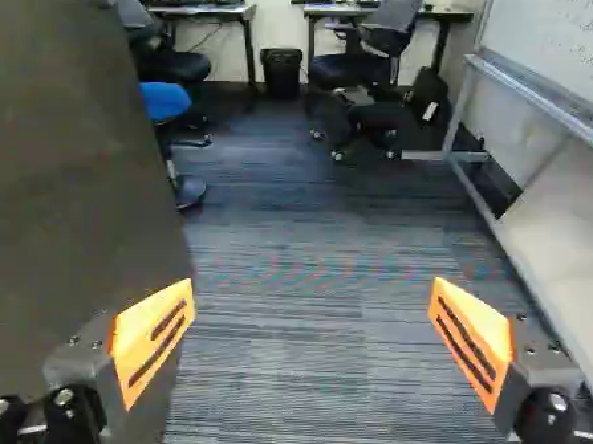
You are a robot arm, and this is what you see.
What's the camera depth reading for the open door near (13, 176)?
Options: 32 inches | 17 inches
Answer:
17 inches
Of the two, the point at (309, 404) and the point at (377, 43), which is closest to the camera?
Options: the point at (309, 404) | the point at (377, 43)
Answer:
the point at (309, 404)
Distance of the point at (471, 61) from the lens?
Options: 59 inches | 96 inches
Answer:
59 inches
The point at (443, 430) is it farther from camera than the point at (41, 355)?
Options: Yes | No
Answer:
Yes
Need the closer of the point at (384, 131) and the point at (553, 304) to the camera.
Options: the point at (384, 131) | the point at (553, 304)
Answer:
the point at (553, 304)
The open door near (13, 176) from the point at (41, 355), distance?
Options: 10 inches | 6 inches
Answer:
10 inches
